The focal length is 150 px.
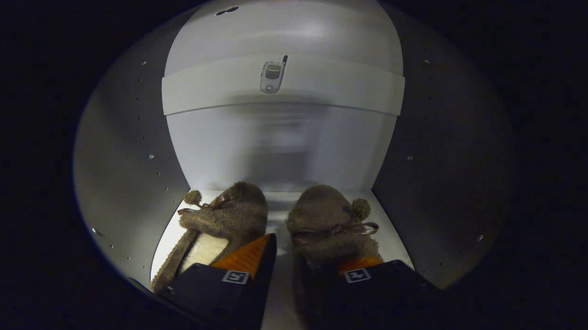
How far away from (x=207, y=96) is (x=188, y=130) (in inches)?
2.86

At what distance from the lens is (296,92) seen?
18.4 centimetres

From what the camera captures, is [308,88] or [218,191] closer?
[308,88]

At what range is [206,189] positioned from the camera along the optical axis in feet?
0.913

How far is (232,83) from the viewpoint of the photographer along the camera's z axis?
16.8 cm

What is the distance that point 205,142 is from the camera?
0.215m

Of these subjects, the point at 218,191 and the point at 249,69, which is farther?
the point at 218,191

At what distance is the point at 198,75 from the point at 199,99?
44 mm

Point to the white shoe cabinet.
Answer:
(135,150)

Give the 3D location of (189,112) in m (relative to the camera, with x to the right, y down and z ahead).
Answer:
(-0.159, -0.094, 0.182)

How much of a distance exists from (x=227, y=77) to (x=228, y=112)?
0.060 m

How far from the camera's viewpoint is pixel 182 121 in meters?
0.188

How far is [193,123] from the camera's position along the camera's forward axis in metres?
0.194

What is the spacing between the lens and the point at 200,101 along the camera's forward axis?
0.576ft

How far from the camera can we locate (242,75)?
6.39 inches

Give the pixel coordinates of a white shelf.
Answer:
[350,91]

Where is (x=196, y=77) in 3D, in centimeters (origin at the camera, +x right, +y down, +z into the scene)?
(-14.1, -14.6, 15.1)

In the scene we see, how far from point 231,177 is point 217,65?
0.218 meters
